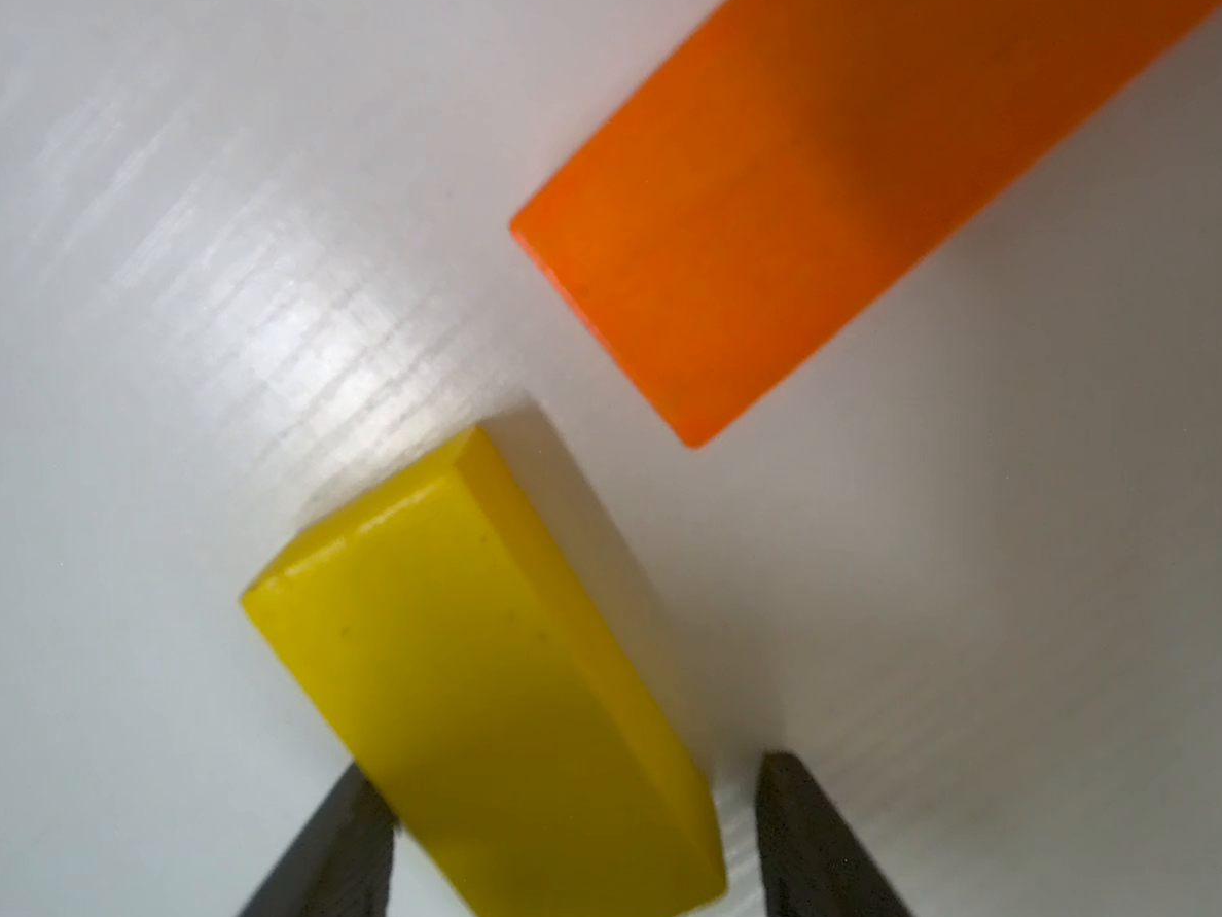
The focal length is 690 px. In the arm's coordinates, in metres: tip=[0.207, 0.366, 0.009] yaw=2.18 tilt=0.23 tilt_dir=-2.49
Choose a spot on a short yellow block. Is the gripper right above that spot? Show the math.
Short yellow block: pixel (478, 692)
Where the gripper would land: (563, 810)
Gap right in the image: about -0.009 m
Gap up in the image: about 0.027 m
Image right, in the arm's axes = (cos(yaw), sin(yaw)) = (cos(2.18), sin(2.18)) = (-0.572, 0.820)
Image up, in the arm's axes = (-sin(yaw), cos(yaw)) = (-0.820, -0.572)
Move = gap right * image right + gap up * image up = -0.009 * (-0.572, 0.820) + 0.027 * (-0.820, -0.572) = (-0.017, -0.023) m
Target = tip + move = (0.207, 0.366) + (-0.017, -0.023) = (0.190, 0.343) m
Distance to move = sqrt((-0.017)^2 + (-0.023)^2) = 0.029 m
Lined up (within 0.02 m)? 0.029 >= 0.02, so no
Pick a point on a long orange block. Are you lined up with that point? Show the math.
Long orange block: pixel (939, 93)
Where the gripper would land: (563, 810)
Gap right in the image: about 0.033 m
Gap up in the image: about 0.083 m
Image right, in the arm's axes = (cos(yaw), sin(yaw)) = (cos(2.18), sin(2.18)) = (-0.572, 0.820)
Image up, in the arm's axes = (-sin(yaw), cos(yaw)) = (-0.820, -0.572)
Move = gap right * image right + gap up * image up = 0.033 * (-0.572, 0.820) + 0.083 * (-0.820, -0.572) = (-0.087, -0.020) m
Target = tip + move = (0.207, 0.366) + (-0.087, -0.020) = (0.120, 0.346) m
Distance to move = sqrt((-0.087)^2 + (-0.020)^2) = 0.089 m
Lined up (within 0.02 m)? 0.089 >= 0.02, so no
